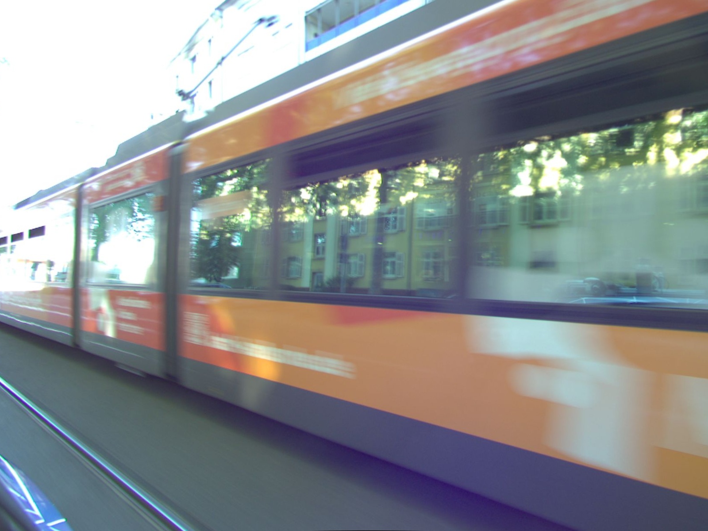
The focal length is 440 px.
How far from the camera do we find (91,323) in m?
6.80

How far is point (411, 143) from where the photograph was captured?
2.76 metres

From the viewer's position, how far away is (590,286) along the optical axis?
79.7 inches

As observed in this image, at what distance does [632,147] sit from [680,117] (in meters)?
0.20

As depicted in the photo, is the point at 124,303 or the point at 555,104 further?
the point at 124,303

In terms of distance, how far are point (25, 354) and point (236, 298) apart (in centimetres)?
631

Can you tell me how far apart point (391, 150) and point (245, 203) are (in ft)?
5.49

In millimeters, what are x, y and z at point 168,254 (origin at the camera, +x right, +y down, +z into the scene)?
(-2080, -119, 5033)

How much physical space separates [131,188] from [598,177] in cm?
585

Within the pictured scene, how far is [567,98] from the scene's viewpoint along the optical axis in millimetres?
2185

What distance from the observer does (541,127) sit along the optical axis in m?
2.20

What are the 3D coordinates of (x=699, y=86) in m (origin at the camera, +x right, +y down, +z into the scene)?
(1.39, -0.70, 1.72)

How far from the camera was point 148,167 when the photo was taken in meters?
5.55

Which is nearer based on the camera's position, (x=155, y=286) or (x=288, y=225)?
(x=288, y=225)

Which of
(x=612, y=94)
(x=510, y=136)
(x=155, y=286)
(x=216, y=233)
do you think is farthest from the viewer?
(x=155, y=286)

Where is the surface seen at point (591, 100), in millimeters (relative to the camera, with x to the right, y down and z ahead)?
(1116, -755, 2030)

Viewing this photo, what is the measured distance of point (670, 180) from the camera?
1.83 m

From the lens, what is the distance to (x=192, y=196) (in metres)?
4.74

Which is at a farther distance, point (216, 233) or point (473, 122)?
point (216, 233)

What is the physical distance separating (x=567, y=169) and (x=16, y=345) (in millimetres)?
10380

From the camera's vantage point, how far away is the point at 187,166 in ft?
15.9

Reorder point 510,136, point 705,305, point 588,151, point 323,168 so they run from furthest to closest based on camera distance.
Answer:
point 323,168, point 510,136, point 588,151, point 705,305

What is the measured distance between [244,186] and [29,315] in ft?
26.3
